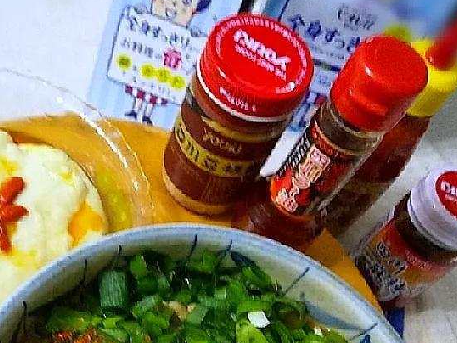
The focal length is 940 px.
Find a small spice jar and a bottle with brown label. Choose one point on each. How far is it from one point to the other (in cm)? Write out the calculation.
Small spice jar: pixel (235, 111), depth ≈ 35.6 cm
Bottle with brown label: pixel (335, 141), depth ≈ 35.4 cm
Difference in the image plane ≈ 3.9 cm
Depth difference = 35.6 − 35.4 = 0.2 cm
Total distance = √(difference in the image plane² + depth difference²) = √(3.9² + 0.2²) = 3.9 cm
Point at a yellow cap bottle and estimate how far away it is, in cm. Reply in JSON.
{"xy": [405, 128], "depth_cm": 38.9}
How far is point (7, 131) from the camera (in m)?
0.432
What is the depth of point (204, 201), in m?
0.408
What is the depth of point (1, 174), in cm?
41.5
